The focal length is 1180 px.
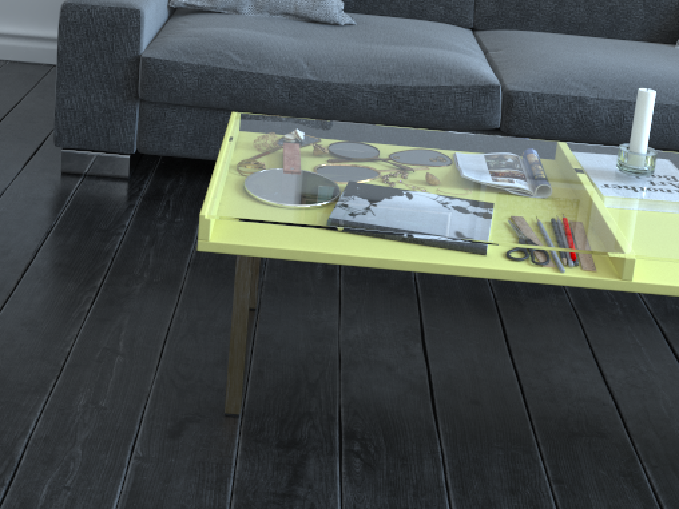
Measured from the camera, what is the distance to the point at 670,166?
1136 centimetres

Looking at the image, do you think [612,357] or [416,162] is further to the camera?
[416,162]

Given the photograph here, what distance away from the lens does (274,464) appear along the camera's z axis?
203 cm

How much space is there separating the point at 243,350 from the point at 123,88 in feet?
3.94

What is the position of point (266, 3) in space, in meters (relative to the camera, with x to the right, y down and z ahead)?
(-0.21, -0.74, 3.42)

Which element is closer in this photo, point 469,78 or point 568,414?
point 568,414

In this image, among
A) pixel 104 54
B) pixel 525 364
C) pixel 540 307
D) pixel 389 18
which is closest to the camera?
pixel 525 364

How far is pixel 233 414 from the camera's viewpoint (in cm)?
215

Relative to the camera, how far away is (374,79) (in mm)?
3067

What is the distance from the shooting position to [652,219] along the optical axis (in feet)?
36.4

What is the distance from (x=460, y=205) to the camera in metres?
11.3

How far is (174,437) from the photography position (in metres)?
2.07

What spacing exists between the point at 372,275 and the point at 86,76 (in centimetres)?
94

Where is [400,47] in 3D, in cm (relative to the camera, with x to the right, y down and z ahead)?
(17, -58, 326)

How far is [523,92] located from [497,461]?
4.02 ft

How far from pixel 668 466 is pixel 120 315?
1081mm

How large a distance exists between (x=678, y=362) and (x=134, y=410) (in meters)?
1.14

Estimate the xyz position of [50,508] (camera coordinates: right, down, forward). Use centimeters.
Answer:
(-44, 38, 186)

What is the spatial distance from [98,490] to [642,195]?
9864mm

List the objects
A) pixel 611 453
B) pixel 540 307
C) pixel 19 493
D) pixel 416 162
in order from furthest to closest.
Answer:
pixel 416 162, pixel 540 307, pixel 611 453, pixel 19 493

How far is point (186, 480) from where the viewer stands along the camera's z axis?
1.97 metres

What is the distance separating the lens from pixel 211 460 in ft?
6.64
